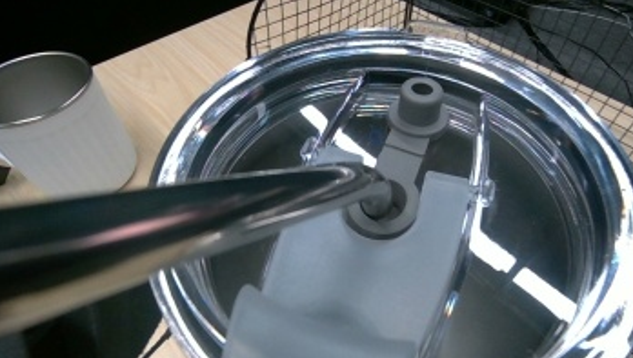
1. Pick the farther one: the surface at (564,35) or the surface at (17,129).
The surface at (564,35) sits farther back.
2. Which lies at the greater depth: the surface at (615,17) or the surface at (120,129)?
It's the surface at (615,17).
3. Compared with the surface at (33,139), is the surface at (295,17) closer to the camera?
nope
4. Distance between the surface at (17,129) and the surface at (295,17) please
About 14.6 in.
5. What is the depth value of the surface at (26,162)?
Approximately 11.9 in.
